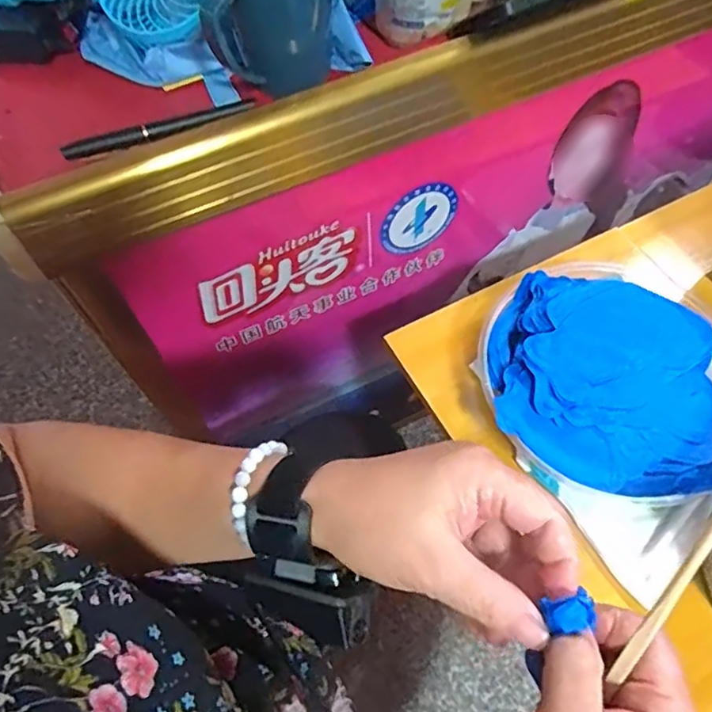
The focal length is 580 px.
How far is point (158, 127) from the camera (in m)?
0.424
